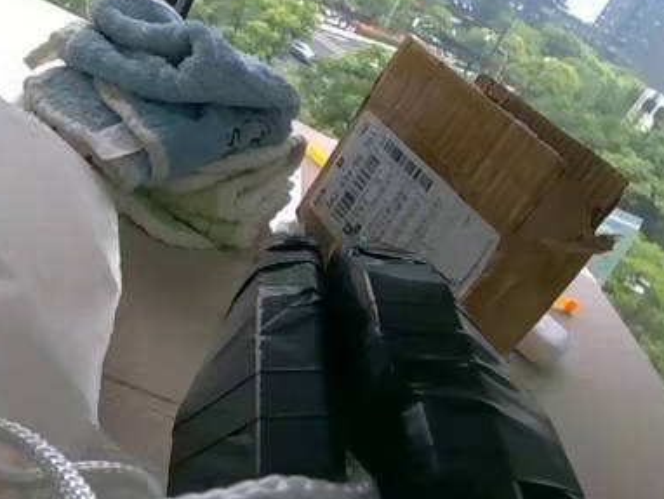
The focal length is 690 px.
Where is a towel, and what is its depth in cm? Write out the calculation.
Position in the image: (152, 94)
Endpoints: (72, 35), (229, 156)
Size in the image = √((229 − 72)² + (156 − 35)²) = 198 px
Physical size ≈ 11.0 cm
Distance from the camera = focal length × physical size ÷ size in the image = 690 × 11.0 ÷ 198 = 38.3 cm
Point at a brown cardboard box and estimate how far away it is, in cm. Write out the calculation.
Position in the image: (445, 169)
Endpoints: (353, 124), (581, 269)
Size in the image = √((581 − 353)² + (269 − 124)²) = 270 px
Physical size ≈ 15.5 cm
Distance from the camera = focal length × physical size ÷ size in the image = 690 × 15.5 ÷ 270 = 39.6 cm
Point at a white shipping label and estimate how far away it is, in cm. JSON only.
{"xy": [381, 195], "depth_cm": 40.4}
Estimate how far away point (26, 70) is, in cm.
41.6
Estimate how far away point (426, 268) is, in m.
0.076
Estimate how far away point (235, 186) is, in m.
0.375
